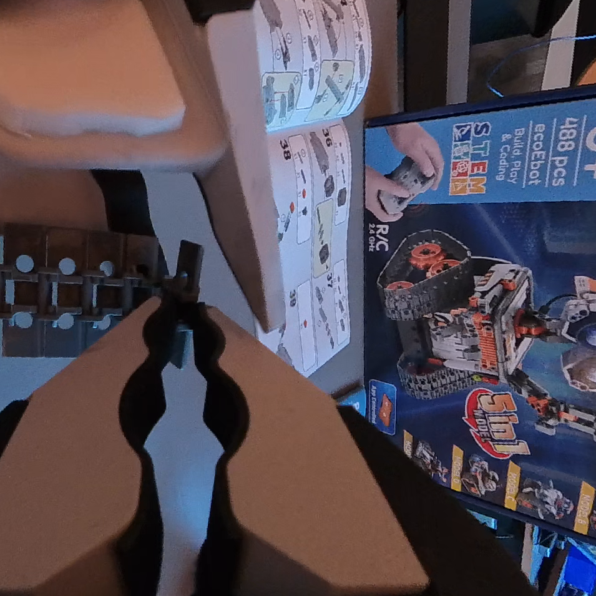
proximity winner pixel (444, 414) vs pixel (301, 475) = pixel (301, 475)
pixel (223, 118) range from camera = 0.102 metres
nearer the camera, pixel (284, 24) or pixel (276, 269) = pixel (276, 269)
line length pixel (223, 118) to pixel (444, 414) = 0.402 metres
farther target (pixel (571, 350), pixel (11, 129)) = pixel (571, 350)
